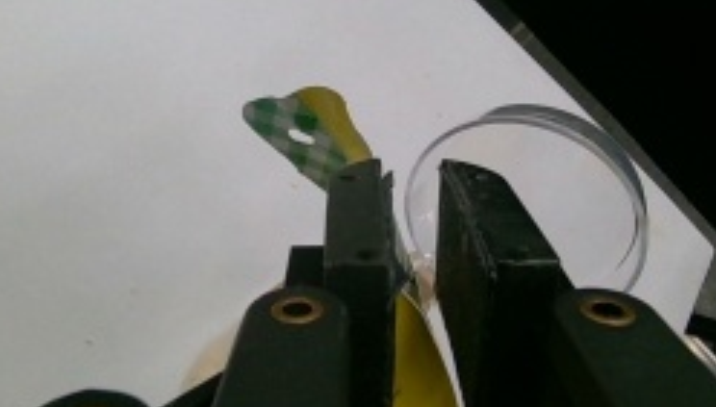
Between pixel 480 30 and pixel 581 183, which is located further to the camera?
pixel 480 30

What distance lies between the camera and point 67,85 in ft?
1.025

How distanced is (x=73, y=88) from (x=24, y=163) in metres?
0.048

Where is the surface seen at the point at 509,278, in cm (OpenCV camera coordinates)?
(1.9, 0.9, 7.9)

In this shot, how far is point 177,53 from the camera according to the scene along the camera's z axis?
1.145 feet

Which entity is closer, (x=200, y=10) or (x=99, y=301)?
(x=99, y=301)

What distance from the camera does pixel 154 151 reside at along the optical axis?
0.319m

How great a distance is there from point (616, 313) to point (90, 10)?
33.5cm

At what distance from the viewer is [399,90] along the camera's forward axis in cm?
41.4

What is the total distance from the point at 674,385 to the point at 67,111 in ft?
1.009

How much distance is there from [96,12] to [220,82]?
7.5 centimetres

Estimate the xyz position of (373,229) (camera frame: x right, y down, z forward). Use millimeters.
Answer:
(2, 4, 89)

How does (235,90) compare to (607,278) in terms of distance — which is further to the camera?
(235,90)

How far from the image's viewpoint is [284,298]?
0.076 metres

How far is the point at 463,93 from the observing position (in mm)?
440

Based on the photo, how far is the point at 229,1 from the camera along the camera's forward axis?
15.02 inches

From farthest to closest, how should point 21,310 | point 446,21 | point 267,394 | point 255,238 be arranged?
point 446,21
point 255,238
point 21,310
point 267,394

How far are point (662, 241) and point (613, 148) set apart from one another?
1.061 ft

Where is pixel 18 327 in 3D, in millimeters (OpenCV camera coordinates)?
(-142, 52, 258)

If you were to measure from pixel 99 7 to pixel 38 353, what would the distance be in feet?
0.616

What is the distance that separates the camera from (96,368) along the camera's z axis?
26.6 cm

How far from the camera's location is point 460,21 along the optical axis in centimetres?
47.2

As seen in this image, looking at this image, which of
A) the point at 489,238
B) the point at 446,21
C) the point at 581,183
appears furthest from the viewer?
the point at 446,21
